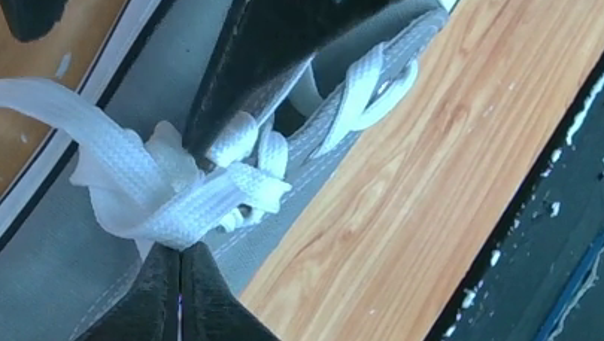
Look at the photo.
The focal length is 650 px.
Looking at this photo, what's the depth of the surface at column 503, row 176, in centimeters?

32.1 centimetres

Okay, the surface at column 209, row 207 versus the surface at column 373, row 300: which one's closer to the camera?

The surface at column 209, row 207

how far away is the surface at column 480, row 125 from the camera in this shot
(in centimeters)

30.5 centimetres

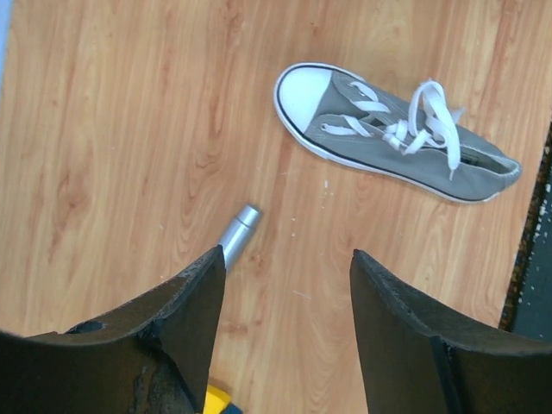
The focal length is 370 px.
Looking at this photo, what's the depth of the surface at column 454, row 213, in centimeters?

39.2 centimetres

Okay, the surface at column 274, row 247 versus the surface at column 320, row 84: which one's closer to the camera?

The surface at column 320, row 84

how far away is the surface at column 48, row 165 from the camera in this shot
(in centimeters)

53.2 centimetres

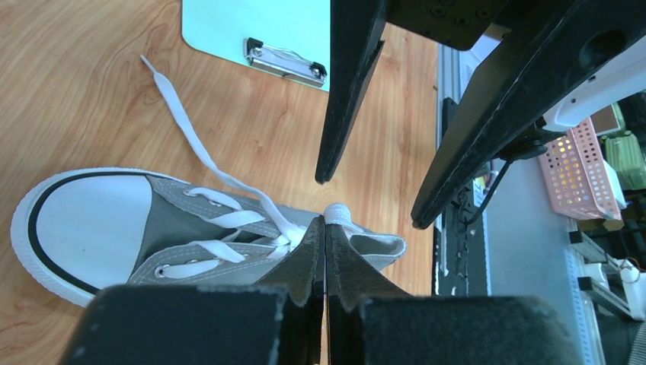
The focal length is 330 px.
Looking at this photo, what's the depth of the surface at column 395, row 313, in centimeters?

3.3 centimetres

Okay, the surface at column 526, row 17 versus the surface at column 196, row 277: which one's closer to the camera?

The surface at column 526, row 17

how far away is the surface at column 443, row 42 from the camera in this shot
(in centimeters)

14.3 centimetres

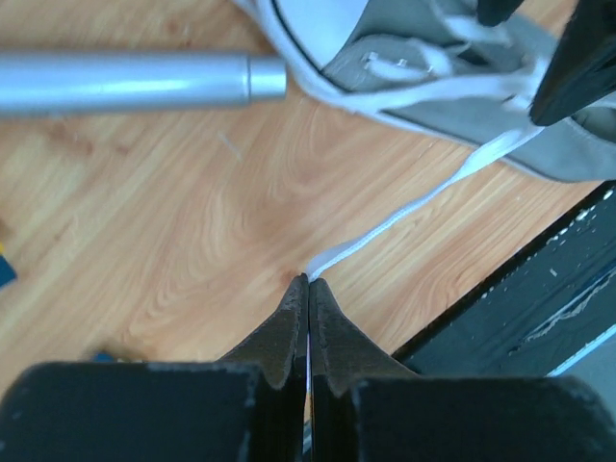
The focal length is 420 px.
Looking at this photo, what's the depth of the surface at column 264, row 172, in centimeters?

27.4 centimetres

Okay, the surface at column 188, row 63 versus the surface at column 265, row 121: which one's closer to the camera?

The surface at column 188, row 63

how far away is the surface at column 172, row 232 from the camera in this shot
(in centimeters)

28.3 centimetres

